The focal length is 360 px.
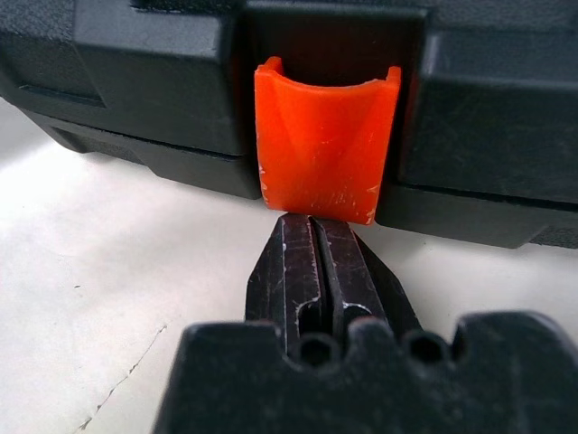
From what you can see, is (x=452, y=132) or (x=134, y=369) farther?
(x=134, y=369)

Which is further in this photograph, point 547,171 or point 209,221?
point 209,221

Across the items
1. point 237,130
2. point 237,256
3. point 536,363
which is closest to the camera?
point 536,363

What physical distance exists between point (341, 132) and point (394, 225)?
0.04 m

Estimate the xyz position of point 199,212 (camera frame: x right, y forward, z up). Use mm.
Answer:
(-27, 114, 1)

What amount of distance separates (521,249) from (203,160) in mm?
86

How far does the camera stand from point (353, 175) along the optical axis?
74 mm

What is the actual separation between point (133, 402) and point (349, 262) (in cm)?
6.7

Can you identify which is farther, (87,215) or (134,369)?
(87,215)

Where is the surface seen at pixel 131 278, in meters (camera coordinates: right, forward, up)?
(-0.046, 0.107, -0.019)

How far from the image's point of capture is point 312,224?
0.283ft

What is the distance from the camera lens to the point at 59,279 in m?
0.11

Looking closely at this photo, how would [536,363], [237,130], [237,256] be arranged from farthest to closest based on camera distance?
[237,256], [237,130], [536,363]

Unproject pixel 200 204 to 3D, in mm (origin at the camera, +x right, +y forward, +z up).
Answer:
(-27, 115, 3)

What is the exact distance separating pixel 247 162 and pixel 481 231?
0.195ft

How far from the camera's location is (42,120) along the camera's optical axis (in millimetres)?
111

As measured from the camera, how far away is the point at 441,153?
64 millimetres

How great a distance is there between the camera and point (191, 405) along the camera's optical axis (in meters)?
0.05

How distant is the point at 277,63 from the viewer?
0.210ft

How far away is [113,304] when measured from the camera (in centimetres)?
10.4

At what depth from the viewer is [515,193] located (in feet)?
0.22

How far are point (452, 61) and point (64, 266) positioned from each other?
118 mm

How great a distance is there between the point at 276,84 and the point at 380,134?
0.067 feet
